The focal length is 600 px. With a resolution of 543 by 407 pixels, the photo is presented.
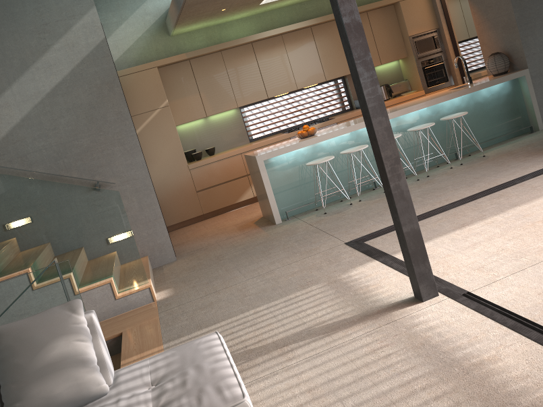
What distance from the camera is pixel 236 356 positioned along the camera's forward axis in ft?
13.3

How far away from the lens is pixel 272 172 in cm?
765

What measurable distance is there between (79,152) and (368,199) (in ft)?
11.4

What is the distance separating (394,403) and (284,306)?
179cm

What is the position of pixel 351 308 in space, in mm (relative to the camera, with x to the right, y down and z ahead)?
(561, 726, 4238)

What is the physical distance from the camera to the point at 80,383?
305 centimetres

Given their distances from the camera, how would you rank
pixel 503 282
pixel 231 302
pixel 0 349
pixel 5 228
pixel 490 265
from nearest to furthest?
1. pixel 0 349
2. pixel 503 282
3. pixel 490 265
4. pixel 231 302
5. pixel 5 228

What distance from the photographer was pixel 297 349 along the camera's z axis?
388cm

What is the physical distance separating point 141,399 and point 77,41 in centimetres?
503

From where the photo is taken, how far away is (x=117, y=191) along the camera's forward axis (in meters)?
5.79

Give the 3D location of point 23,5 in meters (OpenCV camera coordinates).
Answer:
(-2.78, -2.22, 6.62)

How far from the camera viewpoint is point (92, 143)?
6963 millimetres

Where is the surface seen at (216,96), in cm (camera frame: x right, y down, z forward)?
(-88, -171, 946)

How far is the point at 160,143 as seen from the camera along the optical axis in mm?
9135

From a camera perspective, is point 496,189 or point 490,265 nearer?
point 490,265

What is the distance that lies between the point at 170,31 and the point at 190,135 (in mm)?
1707

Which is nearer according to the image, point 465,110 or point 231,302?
point 231,302

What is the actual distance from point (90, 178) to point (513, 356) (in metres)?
5.29

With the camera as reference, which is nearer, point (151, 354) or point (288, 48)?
point (151, 354)

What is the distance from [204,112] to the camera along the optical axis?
31.0 ft

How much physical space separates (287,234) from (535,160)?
9.72ft

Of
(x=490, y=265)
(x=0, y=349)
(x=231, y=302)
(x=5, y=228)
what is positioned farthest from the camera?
(x=5, y=228)

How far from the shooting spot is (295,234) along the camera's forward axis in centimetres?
679
